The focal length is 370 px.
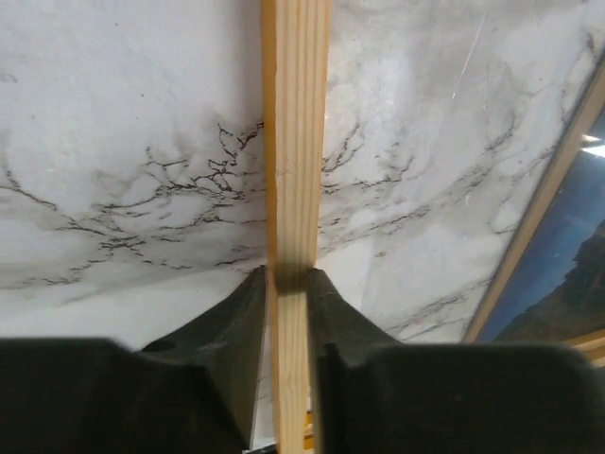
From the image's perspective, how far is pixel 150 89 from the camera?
0.369ft

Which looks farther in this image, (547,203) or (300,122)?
(547,203)

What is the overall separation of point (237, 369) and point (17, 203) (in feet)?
0.333

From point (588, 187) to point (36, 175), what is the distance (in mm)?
257

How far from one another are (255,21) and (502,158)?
0.130 metres

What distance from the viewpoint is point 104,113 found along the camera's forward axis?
11.2cm

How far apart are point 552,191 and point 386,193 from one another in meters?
0.101

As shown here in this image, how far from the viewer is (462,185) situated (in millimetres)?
177

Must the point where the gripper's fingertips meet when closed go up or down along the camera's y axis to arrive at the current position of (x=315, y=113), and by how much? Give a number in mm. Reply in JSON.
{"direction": "up", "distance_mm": 58}

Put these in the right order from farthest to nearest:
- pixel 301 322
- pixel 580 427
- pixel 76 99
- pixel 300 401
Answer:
pixel 300 401
pixel 301 322
pixel 76 99
pixel 580 427

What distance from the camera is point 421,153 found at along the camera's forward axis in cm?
15.9

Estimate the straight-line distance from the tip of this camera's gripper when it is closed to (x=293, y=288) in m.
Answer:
0.008

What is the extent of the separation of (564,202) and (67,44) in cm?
23.6

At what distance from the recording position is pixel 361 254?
18.1cm

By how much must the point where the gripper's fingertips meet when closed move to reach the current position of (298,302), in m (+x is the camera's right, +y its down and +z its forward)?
(0.003, 0.012, 0.011)

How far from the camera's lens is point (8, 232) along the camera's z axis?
0.122 meters

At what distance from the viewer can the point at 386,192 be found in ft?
0.540

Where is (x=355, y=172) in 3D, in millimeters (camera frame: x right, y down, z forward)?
(21, -24, 154)

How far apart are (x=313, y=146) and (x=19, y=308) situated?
0.411ft

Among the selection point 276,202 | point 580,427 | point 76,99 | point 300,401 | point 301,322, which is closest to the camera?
point 580,427

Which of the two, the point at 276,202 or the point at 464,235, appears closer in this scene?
the point at 276,202

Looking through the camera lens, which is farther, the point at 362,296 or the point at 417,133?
the point at 362,296

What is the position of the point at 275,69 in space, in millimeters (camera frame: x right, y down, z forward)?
(-9, -49, 113)

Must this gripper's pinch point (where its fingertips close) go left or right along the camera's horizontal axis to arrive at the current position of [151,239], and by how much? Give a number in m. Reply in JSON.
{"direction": "left", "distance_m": 0.052}

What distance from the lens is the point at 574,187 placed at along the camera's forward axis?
199mm

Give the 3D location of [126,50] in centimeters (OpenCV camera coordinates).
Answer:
(-5.1, -5.2, 10.5)

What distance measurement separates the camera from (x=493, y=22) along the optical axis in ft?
0.449
